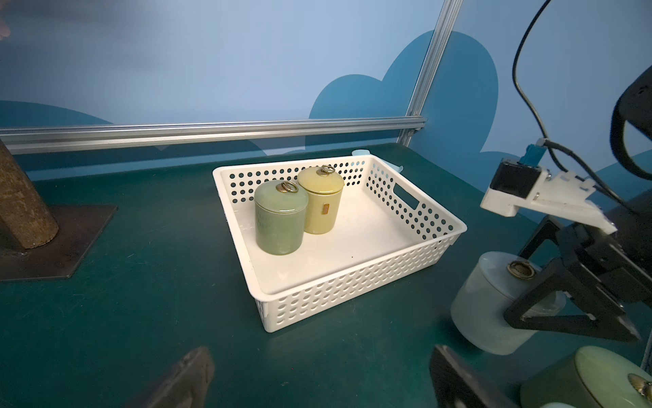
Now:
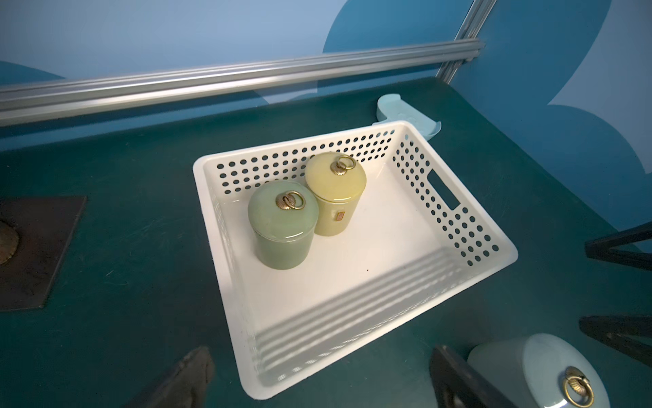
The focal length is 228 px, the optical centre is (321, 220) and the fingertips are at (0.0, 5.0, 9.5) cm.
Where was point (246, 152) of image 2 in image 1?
[252, 167]
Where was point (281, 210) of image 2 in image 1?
[280, 192]
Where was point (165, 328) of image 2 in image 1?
[175, 295]
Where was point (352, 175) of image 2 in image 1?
[333, 177]
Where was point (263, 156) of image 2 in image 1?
[265, 171]
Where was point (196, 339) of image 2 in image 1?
[201, 304]
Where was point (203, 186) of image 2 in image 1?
[221, 185]
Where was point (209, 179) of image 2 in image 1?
[223, 184]
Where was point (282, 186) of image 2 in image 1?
[280, 182]
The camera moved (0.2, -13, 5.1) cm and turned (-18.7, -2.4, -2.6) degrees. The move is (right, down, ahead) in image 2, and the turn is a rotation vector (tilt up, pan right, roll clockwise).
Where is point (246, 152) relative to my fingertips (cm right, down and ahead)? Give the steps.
Same point in image 1: (252, 167)
Lens distortion: small
With the camera's turn undone = (252, 167) rotated by (18.7, 2.4, 2.6) degrees = (258, 77)
Disparity in y = 77 - 152 = -75 px
Pixels from centre = 77 - 220 = -143 px
Depth = (focal length * move down - pixels from centre * move ahead) / disparity = (228 * (-13) - (-143) * 5.1) / (-75) = (-2964 - (-729.3)) / (-75) = -2234.7 / (-75) = 29.8 cm
Right of the camera ≈ -9.8 cm
Down from the camera ≈ -8.3 cm
Offset = (right, down, depth) - fingertips = (-9.8, -8.3, 29.8) - (0.0, 5.0, 9.5) = (-9.8, -13.3, 20.3) cm
Would closing now pinch that exact spot? no
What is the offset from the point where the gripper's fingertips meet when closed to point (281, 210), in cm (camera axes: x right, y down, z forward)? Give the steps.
Same point in image 1: (280, 192)
Lens distortion: small
With the camera's turn undone = (280, 192) rotated by (18.7, 2.4, 2.6) degrees = (289, 109)
Disparity in y = 109 - 210 = -101 px
Pixels from centre = 109 - 220 = -111 px
Depth = (focal length * move down - pixels from centre * move ahead) / disparity = (228 * (-13) - (-111) * 5.1) / (-101) = (-2964 - (-566.1)) / (-101) = -2397.9 / (-101) = 23.7 cm
Right of the camera = (x - centre x) * depth / focal length = (281 - 321) * 23.7 / 228 = -4.2 cm
Down from the camera = (y - centre y) * depth / focal length = (210 - 220) * 23.7 / 228 = -1.0 cm
Offset = (right, down, depth) - fingertips = (-4.2, -1.0, 23.7) - (0.0, 5.0, 9.5) = (-4.2, -6.0, 14.2) cm
Would closing now pinch that exact spot? no
